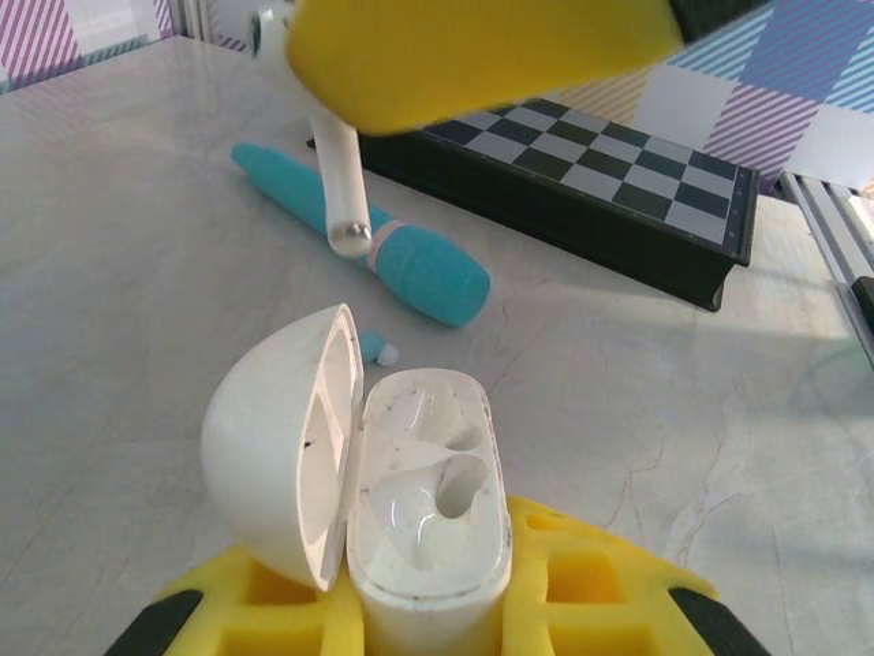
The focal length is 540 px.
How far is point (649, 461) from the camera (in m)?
0.270
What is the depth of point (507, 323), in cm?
33.3
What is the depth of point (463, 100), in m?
0.059
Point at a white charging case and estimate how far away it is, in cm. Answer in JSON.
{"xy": [314, 470], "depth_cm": 6.4}
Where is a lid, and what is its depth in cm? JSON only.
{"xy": [283, 413], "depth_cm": 6.1}
